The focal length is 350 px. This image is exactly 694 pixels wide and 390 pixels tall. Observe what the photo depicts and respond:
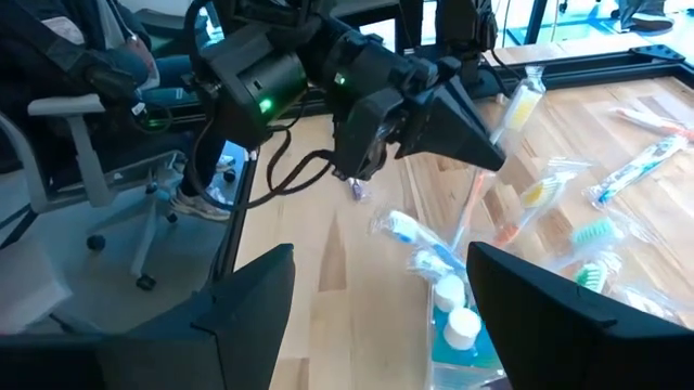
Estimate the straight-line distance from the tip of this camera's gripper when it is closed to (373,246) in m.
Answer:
0.314

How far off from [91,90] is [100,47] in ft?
2.069

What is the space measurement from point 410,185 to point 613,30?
3069 millimetres

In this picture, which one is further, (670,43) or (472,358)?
(670,43)

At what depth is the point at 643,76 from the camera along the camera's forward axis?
0.612m

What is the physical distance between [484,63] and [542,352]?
2.171 ft

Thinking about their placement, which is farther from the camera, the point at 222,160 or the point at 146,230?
the point at 222,160

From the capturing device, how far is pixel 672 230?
394 mm

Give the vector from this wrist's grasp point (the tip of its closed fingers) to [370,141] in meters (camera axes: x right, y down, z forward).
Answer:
(0.000, -0.052, 0.108)

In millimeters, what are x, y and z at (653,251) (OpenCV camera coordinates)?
(327, 62, 377)

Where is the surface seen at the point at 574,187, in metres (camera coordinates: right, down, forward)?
(0.288, -0.009, 0.453)

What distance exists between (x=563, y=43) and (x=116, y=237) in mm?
1816

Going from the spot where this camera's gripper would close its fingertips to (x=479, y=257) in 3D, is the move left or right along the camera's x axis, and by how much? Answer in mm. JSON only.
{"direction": "right", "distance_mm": 25}

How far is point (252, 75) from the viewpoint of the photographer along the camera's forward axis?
9.65 inches

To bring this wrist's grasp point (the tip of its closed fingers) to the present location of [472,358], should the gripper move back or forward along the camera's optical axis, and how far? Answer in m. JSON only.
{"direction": "forward", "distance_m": 0.136}

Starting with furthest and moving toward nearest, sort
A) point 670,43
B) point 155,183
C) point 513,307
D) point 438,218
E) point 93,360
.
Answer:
point 155,183
point 670,43
point 438,218
point 513,307
point 93,360

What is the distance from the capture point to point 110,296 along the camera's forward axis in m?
1.376

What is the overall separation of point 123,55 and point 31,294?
0.841m

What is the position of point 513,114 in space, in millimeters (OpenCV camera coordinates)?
(117, -59, 255)

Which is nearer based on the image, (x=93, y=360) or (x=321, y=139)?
(x=93, y=360)

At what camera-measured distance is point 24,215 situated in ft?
5.849

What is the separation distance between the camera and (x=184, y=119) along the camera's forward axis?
635 mm

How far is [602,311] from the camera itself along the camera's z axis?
63 mm

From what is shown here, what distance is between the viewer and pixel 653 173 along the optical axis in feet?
1.500

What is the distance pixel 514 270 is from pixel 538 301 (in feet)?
0.038

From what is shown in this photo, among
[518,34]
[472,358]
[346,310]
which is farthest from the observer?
[518,34]

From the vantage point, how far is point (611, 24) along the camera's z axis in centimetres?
266.4
